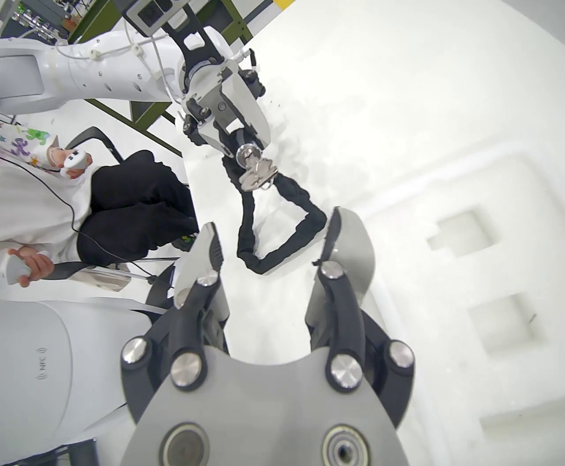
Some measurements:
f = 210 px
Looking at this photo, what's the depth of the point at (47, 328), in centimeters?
27
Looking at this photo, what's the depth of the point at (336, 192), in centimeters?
31
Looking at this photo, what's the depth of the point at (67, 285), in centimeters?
156
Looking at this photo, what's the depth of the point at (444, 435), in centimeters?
17
